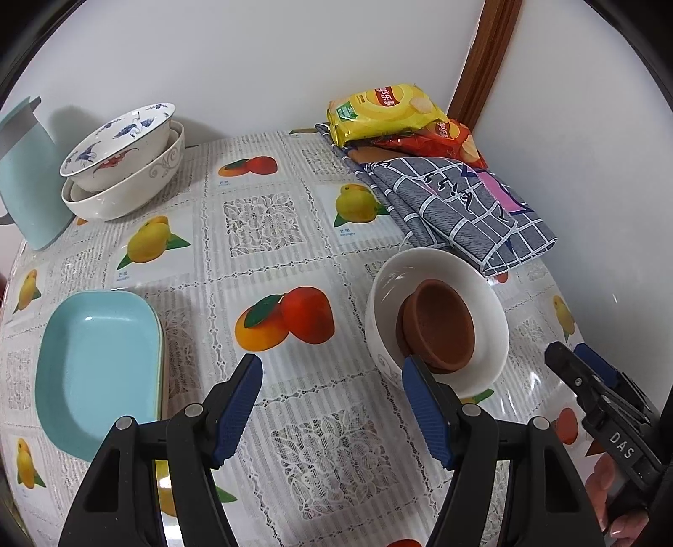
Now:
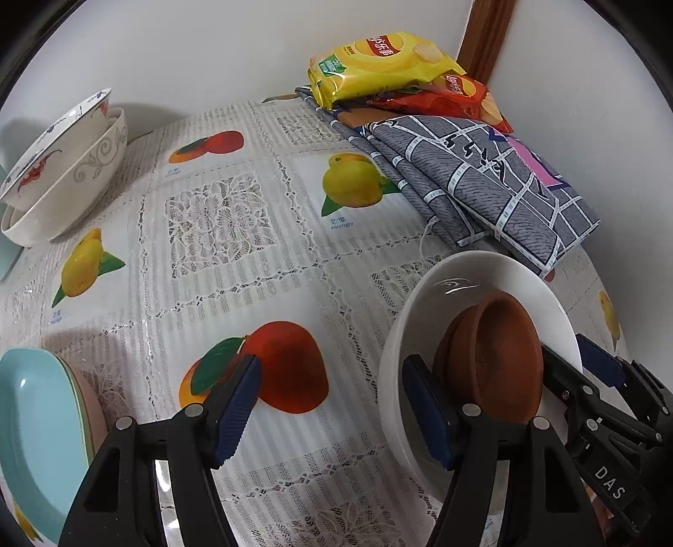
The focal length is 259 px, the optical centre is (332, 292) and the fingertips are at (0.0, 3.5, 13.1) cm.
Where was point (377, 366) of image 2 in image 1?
[365, 319]
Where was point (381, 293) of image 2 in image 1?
[370, 276]
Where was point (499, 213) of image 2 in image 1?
[451, 229]
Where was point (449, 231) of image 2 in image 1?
[419, 241]
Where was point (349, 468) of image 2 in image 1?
[345, 384]
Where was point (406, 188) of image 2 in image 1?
[392, 211]
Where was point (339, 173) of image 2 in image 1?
[347, 198]
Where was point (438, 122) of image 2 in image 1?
[422, 163]
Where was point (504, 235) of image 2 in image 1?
[454, 243]
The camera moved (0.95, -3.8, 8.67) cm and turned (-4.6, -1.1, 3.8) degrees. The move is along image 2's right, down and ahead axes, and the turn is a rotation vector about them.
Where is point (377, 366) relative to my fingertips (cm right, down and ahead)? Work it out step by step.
In image 1: (365, 319)
Lens distortion: small
With the camera's turn undone = (365, 319) rotated by (4.6, 1.1, -3.8) degrees = (371, 296)
Shift in y = 296 − 366 = -70 px
Pixels from centre = 296 − 292 = 4 px
Depth = (focal length × move down − pixels from centre × move ahead) / shift = (259 × (-3.8) − 4 × 8.67) / (-70) = (-984.2 − 34.68) / (-70) = -1018.88 / (-70) = 14.6 cm
Right of the camera = (x − centre x) × depth / focal length = (377 − 332) × 14.6 / 259 = 2.5 cm
Down from the camera = (y − centre y) × depth / focal length = (366 − 292) × 14.6 / 259 = 4.2 cm
Offset = (right, down, depth) − fingertips = (2.5, 4.2, 14.6) − (0.0, 3.5, 13.1) = (2.5, 0.7, 1.5) cm
Between the fingers? maybe
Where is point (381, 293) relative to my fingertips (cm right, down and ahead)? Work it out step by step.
In image 1: (370, 276)
Lens distortion: small
With the camera's turn undone = (370, 276) rotated by (4.6, 1.1, -3.8) degrees = (374, 252)
Shift in y = 252 − 293 = -41 px
Pixels from centre = 252 − 292 = -40 px
Depth = (focal length × move down − pixels from centre × move ahead) / shift = (259 × (-3.8) − (-40) × 8.67) / (-41) = (-984.2 − (-346.8)) / (-41) = -637.4 / (-41) = 15.5 cm
Right of the camera = (x − centre x) × depth / focal length = (381 − 332) × 15.5 / 259 = 2.9 cm
Down from the camera = (y − centre y) × depth / focal length = (293 − 292) × 15.5 / 259 = 0.1 cm
Offset = (right, down, depth) − fingertips = (2.9, 0.1, 15.5) − (0.0, 3.5, 13.1) = (2.9, -3.4, 2.4) cm
Between the fingers? no
